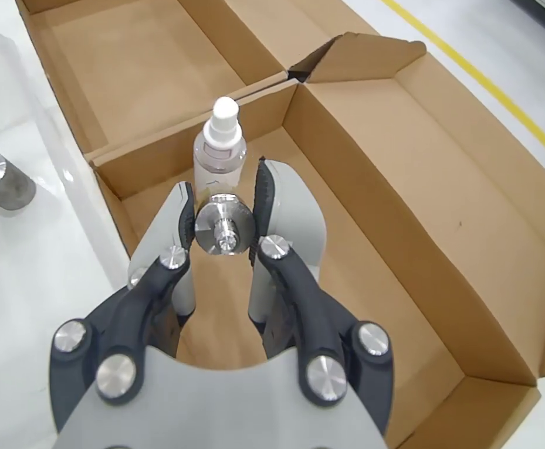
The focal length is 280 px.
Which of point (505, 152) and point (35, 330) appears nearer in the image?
point (35, 330)

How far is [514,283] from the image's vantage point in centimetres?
28.3

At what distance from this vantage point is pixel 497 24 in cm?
184.5

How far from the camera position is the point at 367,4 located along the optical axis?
1.52 meters

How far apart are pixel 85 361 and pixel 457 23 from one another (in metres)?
2.42

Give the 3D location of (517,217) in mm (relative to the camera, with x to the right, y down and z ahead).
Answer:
(303, -8, 372)

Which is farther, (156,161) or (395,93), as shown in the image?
(395,93)

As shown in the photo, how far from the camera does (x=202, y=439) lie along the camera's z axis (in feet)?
0.17

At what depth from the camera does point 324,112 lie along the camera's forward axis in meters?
0.27

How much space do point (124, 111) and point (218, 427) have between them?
1.089 ft

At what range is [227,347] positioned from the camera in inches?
9.92

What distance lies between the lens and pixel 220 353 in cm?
24.9

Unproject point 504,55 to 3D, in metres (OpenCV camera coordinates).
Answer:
(1.453, -1.036, 1.697)

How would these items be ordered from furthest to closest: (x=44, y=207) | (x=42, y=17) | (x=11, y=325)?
1. (x=42, y=17)
2. (x=44, y=207)
3. (x=11, y=325)

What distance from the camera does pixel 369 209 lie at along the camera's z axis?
292 mm

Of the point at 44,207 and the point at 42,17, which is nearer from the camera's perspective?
the point at 44,207

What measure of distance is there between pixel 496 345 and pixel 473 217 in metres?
0.12

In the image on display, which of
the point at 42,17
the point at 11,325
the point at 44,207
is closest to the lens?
the point at 11,325

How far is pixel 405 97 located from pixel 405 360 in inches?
12.64

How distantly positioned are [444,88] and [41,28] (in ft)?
1.86

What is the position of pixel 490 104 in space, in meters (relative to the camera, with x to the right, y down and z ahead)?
(1.124, -0.613, 1.458)

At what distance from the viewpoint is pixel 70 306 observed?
0.23 meters

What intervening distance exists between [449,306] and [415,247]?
5.9 centimetres
